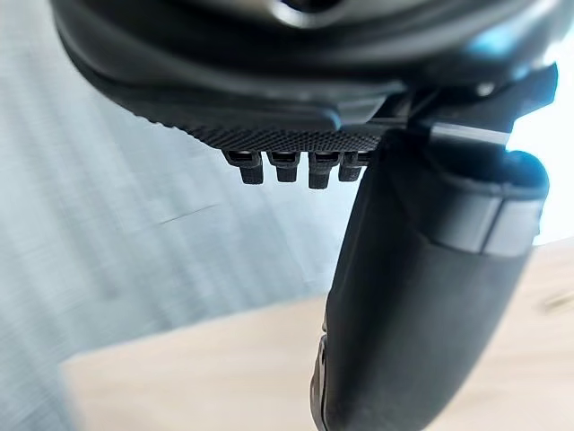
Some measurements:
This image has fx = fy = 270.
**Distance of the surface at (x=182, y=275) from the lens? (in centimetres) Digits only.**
75.7

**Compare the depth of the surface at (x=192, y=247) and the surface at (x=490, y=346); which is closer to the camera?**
surface at (x=490, y=346)

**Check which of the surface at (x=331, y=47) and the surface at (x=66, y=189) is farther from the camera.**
surface at (x=66, y=189)

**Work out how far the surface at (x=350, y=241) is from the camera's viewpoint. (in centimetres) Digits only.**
6.2

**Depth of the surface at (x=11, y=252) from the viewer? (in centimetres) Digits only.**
49.0

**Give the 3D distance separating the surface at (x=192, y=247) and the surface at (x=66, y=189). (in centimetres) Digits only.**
32.4

